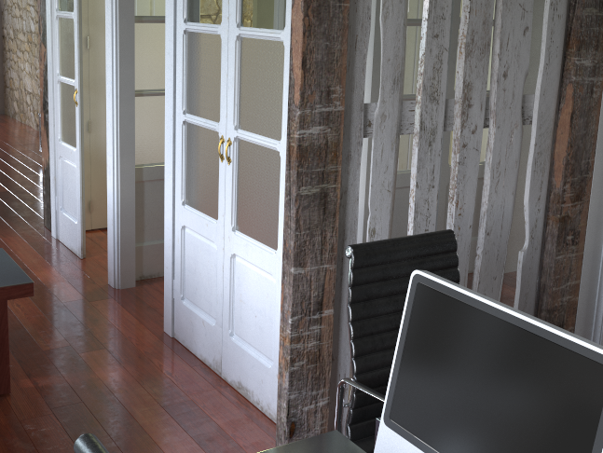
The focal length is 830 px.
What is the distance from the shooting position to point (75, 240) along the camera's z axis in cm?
548

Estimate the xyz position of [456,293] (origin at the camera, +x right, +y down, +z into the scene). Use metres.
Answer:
(0.29, 0.12, 1.59)

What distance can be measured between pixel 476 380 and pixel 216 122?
2.35 m

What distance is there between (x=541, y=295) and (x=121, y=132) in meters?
2.47

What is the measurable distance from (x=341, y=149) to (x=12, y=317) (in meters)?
2.53

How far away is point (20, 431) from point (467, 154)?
208 centimetres

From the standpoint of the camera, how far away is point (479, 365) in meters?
1.54

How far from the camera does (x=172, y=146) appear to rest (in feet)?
13.2

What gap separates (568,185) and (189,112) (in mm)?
1710

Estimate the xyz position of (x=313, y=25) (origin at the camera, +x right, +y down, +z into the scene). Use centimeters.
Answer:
(4, -62, 254)

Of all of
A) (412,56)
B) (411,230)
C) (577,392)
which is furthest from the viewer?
(412,56)

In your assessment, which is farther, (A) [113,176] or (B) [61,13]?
(B) [61,13]

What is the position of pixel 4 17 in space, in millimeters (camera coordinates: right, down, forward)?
(-4128, -2905, 11042)

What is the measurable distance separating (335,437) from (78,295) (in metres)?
3.14

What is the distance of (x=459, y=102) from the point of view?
304 cm

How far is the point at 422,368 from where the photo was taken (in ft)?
5.42

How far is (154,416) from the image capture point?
11.5 feet

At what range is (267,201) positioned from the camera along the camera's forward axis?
11.1 feet

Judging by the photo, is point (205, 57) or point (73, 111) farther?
point (73, 111)

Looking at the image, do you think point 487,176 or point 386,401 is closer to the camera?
point 386,401

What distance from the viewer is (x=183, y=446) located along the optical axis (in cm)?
330

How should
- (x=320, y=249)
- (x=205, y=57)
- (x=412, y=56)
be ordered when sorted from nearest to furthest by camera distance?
(x=320, y=249), (x=205, y=57), (x=412, y=56)

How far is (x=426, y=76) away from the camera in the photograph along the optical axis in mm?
2909
